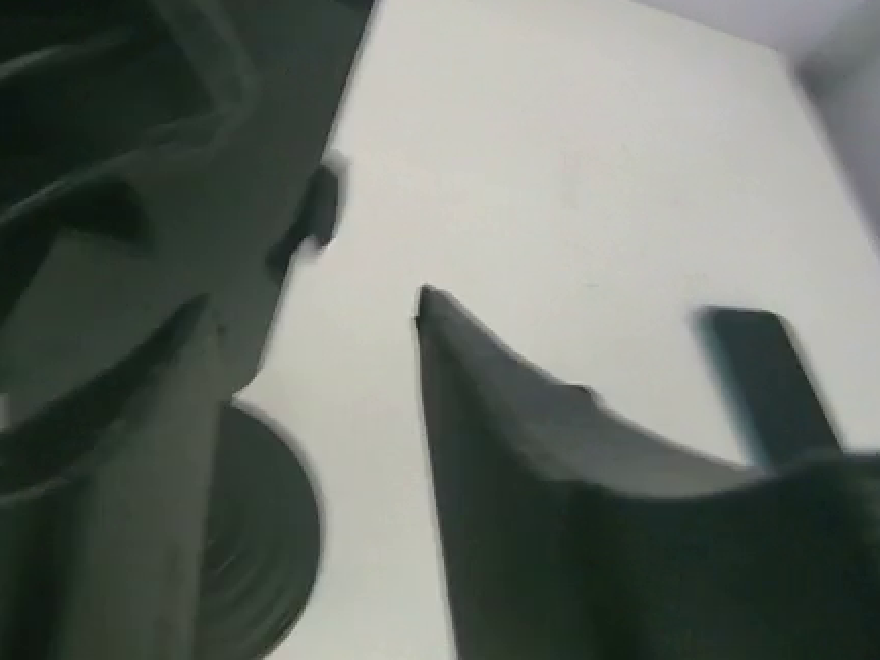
1. Give me the fingertip distance to the phone near (766, 388). (Unit: centimetres)
44.2
